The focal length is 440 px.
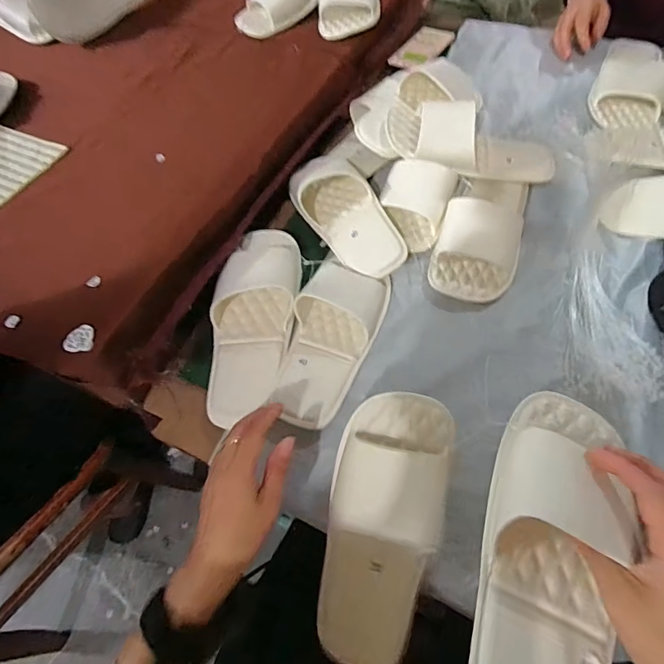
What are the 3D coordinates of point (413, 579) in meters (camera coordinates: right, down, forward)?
(0.075, 0.221, 0.406)

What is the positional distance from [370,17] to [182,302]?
0.556 metres

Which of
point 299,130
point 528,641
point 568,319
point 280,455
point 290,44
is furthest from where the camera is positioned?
point 290,44

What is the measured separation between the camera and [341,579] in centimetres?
41.8

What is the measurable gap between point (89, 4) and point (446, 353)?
81.4 cm

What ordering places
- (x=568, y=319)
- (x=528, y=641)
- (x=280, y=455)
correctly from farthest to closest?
(x=568, y=319)
(x=280, y=455)
(x=528, y=641)

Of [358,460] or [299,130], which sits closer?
[358,460]

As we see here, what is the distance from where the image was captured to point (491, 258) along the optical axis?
55.3 centimetres

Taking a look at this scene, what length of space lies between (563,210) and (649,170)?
0.435 ft

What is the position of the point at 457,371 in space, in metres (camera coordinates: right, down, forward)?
(0.144, 0.043, 0.498)

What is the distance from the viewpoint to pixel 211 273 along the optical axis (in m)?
0.531

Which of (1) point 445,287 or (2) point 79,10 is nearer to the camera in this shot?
(1) point 445,287

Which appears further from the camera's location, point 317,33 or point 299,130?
point 317,33

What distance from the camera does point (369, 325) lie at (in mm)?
523

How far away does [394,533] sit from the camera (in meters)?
0.368

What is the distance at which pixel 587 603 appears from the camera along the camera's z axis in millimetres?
296

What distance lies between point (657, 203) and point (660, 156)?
3.96 inches

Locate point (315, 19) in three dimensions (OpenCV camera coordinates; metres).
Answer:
(-0.026, -0.526, 0.710)

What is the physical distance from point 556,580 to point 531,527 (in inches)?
1.31

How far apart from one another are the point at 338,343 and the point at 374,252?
5.04 inches

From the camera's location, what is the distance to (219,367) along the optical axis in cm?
52.1

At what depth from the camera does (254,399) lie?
19.28 inches

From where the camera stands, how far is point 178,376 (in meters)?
0.536
